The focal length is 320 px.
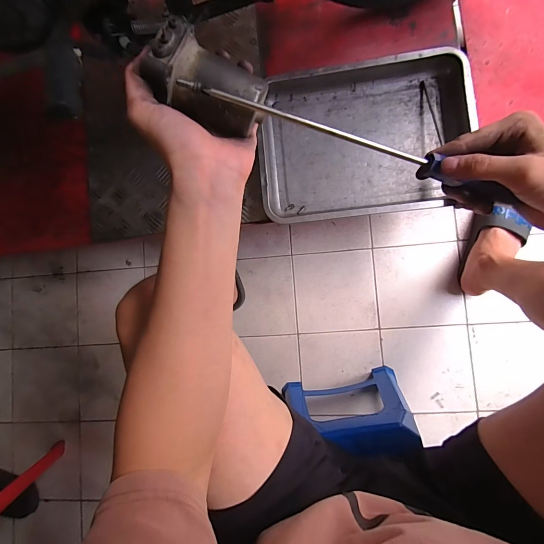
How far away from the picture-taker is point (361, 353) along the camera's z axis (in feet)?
2.564

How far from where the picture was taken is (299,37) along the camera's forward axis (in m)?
0.655

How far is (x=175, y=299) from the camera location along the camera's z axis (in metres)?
0.242

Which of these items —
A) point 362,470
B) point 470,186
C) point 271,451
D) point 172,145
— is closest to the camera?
point 172,145

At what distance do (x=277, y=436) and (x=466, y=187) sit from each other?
31.8cm

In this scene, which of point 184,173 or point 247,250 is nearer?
point 184,173

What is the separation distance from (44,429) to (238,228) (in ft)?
3.016

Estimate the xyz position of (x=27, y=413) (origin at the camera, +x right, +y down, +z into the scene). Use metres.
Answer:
(-0.650, 0.375, 0.831)

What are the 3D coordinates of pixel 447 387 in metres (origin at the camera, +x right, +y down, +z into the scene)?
(0.414, 0.272, 0.755)

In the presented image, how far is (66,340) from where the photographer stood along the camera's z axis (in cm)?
85.6

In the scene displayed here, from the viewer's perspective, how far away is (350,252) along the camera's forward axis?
797 millimetres

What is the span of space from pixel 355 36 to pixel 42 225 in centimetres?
77.4

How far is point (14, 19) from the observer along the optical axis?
377mm

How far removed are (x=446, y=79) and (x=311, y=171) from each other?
29.8cm

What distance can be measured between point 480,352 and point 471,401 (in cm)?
11.5

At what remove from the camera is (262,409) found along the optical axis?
0.346m

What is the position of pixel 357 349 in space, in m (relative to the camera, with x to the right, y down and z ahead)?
(0.211, 0.189, 0.783)

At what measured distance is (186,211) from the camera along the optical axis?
23.6 cm

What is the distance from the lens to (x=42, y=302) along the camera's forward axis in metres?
0.862

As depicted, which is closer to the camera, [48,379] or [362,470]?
[362,470]

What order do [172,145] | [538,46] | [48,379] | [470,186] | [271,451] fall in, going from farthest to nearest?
1. [48,379]
2. [538,46]
3. [271,451]
4. [470,186]
5. [172,145]

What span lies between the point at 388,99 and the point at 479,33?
229mm

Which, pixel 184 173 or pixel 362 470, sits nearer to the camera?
pixel 184 173
